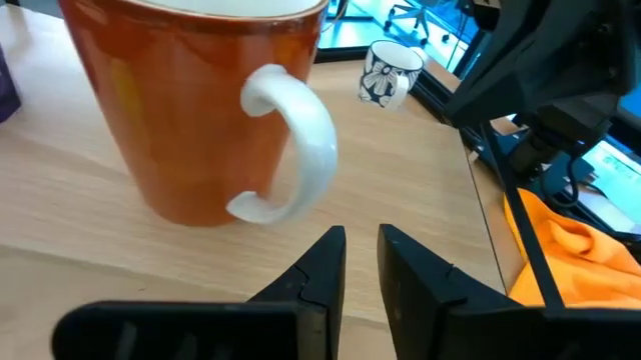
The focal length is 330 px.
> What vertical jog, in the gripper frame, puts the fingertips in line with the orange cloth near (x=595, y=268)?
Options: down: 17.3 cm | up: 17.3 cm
down: 17.3 cm
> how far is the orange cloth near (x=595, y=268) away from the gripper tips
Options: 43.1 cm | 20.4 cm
43.1 cm
